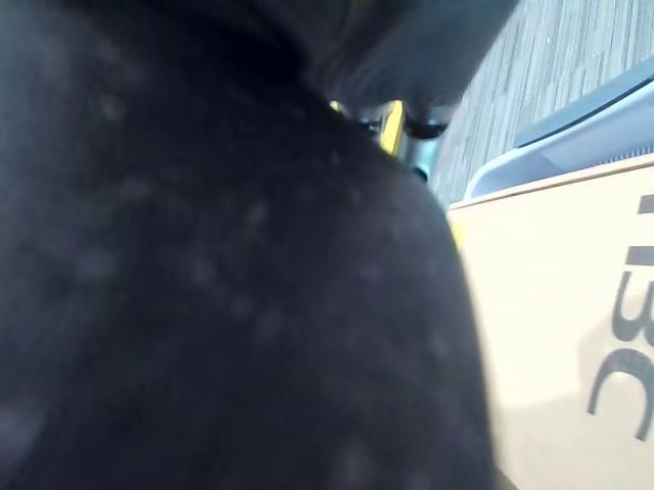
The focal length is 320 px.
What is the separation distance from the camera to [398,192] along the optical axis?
0.247 ft

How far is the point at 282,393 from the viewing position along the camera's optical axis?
46 millimetres

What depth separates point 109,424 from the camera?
38 mm

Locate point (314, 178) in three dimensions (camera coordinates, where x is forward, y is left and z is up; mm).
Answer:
(63, -1, 16)

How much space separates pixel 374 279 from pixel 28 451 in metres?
0.056

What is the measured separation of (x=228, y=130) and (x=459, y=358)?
2.45 inches

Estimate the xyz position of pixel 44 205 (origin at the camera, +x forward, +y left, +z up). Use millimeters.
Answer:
(44, 36, 8)

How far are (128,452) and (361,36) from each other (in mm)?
80

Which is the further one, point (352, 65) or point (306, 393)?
point (352, 65)

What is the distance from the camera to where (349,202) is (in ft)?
0.216

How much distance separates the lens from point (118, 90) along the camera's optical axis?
4.8cm

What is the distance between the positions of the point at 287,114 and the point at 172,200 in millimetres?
30

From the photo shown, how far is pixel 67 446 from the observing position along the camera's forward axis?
3.7cm

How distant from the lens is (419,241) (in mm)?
75

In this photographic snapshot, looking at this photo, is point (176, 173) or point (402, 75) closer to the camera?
point (176, 173)

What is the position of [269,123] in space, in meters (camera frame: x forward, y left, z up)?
(0.062, 0.008, 0.026)

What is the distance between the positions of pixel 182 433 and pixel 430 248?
2.45 inches

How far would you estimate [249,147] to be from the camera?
59 mm

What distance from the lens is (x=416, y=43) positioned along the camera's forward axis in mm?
68

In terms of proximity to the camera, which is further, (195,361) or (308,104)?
(308,104)

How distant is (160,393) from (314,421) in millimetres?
21
